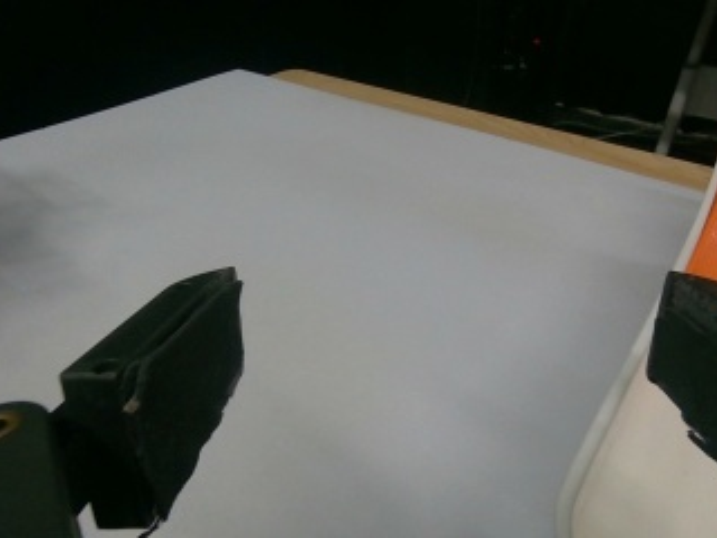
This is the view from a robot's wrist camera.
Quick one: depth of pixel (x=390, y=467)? about 0.201 metres
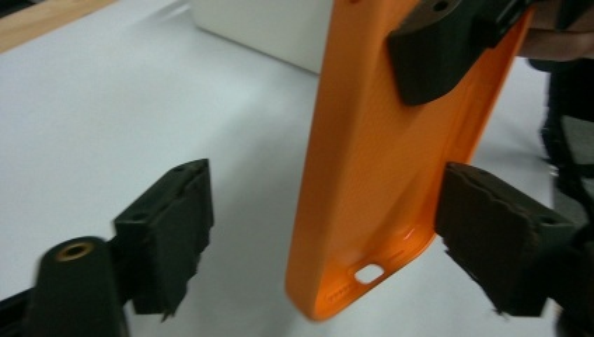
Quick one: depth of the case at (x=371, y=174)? about 0.088 metres
